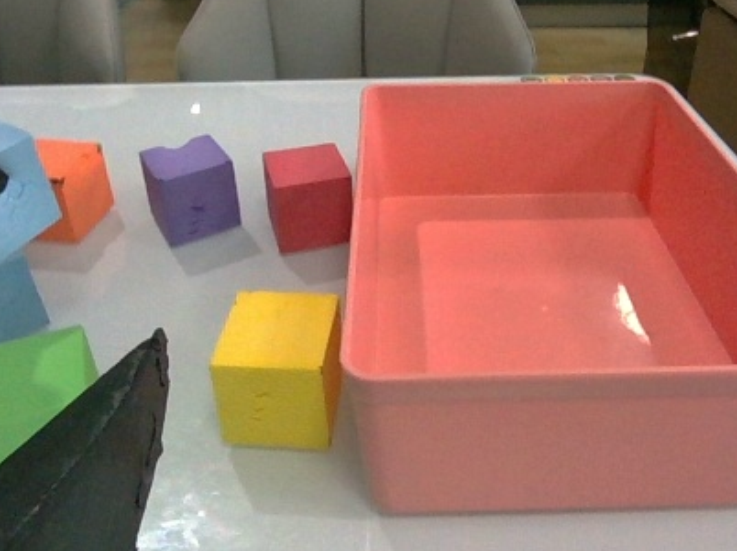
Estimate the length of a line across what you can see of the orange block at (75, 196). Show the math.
Real size: about 8.1 cm
Opposite edges: (75, 141), (75, 240)
Size in the image = 240 - 141 = 99 px
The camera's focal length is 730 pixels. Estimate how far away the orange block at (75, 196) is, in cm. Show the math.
Distance = focal length * real size / size in the image = 730 * 8.1 / 99 = 59.7 cm
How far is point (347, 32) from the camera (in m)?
1.032
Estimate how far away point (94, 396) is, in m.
0.084
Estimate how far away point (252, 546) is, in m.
0.360
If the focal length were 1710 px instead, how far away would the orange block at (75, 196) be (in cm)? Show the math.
Distance = focal length * real size / size in the image = 1710 * 8.1 / 99 = 139.9 cm
